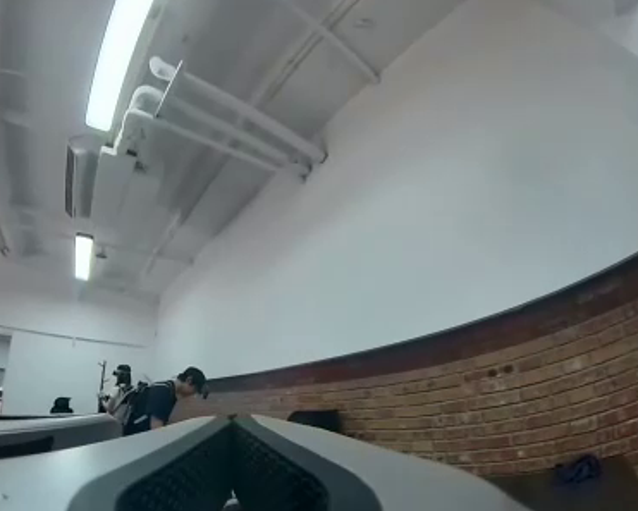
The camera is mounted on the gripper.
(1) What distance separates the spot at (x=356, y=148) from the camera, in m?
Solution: 1.801 m
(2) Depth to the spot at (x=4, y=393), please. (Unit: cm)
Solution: 158.7 cm
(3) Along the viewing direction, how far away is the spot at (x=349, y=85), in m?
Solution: 1.854 m
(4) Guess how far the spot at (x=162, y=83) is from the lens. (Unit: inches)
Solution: 58.6 in
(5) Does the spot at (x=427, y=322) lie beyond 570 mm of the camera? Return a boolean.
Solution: True
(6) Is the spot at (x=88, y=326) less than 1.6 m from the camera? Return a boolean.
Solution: False
